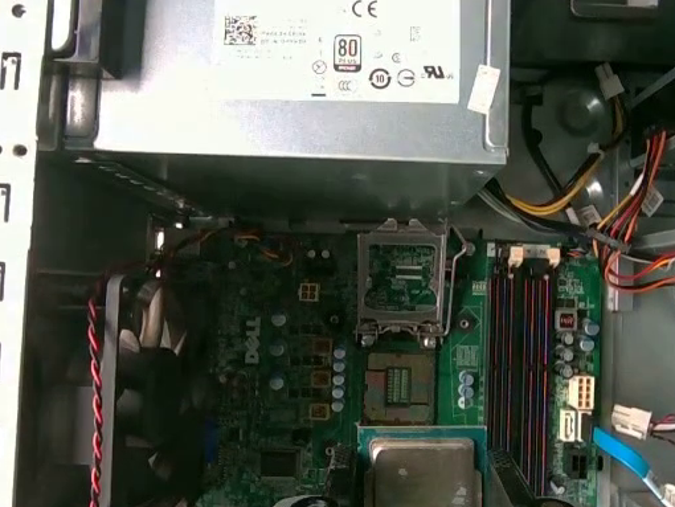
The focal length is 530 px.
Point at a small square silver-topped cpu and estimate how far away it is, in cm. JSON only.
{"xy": [424, 487], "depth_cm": 15.1}
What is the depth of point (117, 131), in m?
0.162
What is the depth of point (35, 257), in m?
0.149
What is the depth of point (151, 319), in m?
0.216
